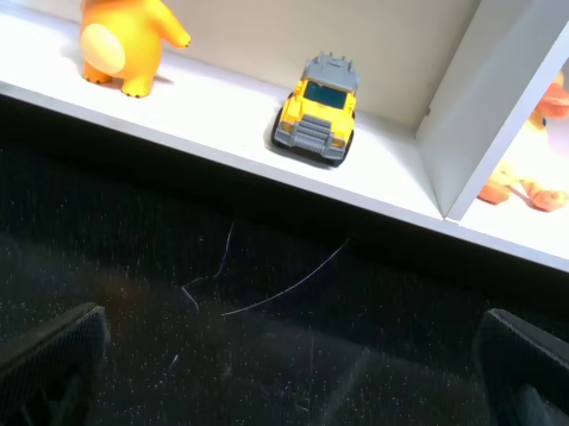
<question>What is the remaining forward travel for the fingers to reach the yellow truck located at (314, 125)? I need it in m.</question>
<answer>Approximately 0.223 m</answer>
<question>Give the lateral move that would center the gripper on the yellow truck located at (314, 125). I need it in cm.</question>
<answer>2.1 cm to the right</answer>
